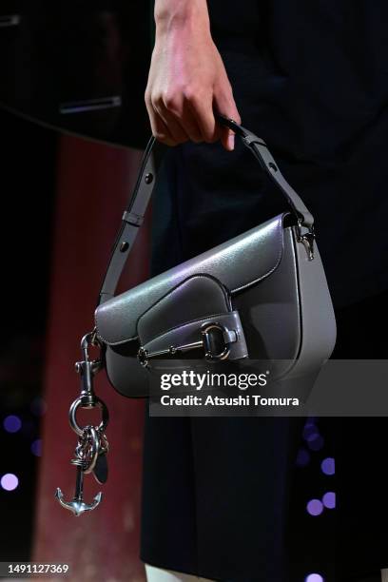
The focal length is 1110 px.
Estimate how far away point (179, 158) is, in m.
1.367
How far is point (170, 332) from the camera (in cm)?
118.6
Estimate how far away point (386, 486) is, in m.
1.330
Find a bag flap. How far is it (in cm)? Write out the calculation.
Location: (213, 262)
Edges: (97, 325), (281, 236)
Size in pixels = √((281 - 97)² + (325 - 236)²) = 204 px
Real size ≈ 21.8 cm
Distance from the camera = focal length · real size / size in pixels = 1110 · 21.8 / 204 = 118.6 cm
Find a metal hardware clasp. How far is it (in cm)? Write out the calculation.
Location: (204, 342)
Edges: (138, 358), (237, 336)
Size in pixels = √((237 - 138)² + (358 - 336)²) = 101 px
Real size ≈ 10.3 cm
Distance from the camera = focal length · real size / size in pixels = 1110 · 10.3 / 101 = 113.2 cm
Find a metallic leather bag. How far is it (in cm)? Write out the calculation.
Location: (220, 293)
Edges: (94, 333), (320, 264)
Size in pixels = √((320 - 94)² + (333 - 264)²) = 236 px
Real size ≈ 24.6 cm
Distance from the camera = focal length · real size / size in pixels = 1110 · 24.6 / 236 = 115.7 cm
